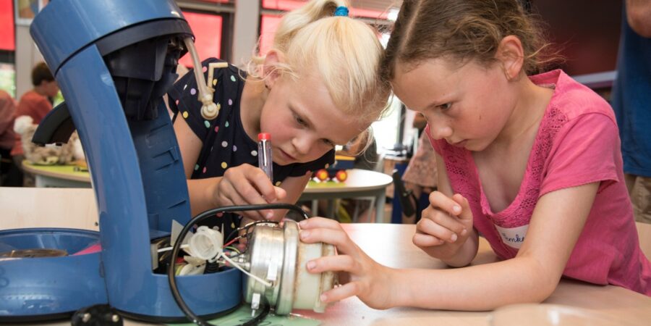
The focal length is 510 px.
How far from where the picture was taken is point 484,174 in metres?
0.94

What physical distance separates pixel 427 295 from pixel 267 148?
0.33 metres

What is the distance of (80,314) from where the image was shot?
0.45 metres

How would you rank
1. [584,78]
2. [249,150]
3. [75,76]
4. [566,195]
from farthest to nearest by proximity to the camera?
[584,78] > [249,150] > [566,195] > [75,76]

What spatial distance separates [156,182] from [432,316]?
383 mm

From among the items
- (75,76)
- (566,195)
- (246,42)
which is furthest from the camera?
(246,42)

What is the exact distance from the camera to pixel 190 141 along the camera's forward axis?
1.08 metres

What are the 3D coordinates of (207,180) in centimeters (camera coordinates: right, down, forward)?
(-21, 3, 91)

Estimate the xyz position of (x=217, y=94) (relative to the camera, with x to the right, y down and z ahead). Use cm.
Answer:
(-24, -15, 113)

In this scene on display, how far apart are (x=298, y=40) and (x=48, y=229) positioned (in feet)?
1.82

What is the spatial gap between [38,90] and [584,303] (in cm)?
412

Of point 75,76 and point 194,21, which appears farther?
point 194,21

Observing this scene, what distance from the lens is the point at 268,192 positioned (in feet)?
2.35

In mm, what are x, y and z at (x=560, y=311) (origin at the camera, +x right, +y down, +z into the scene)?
(170, 107, 367)

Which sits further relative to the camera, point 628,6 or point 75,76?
point 628,6

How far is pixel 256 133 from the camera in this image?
113 cm

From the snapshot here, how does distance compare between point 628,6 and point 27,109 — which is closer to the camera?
point 628,6

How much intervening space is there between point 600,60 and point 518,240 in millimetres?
2969

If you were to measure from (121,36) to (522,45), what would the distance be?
24.8 inches

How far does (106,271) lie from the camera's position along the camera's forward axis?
20.9 inches

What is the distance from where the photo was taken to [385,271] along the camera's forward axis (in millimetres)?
621

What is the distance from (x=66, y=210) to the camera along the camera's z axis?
117 cm

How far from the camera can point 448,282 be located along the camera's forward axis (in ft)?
2.09
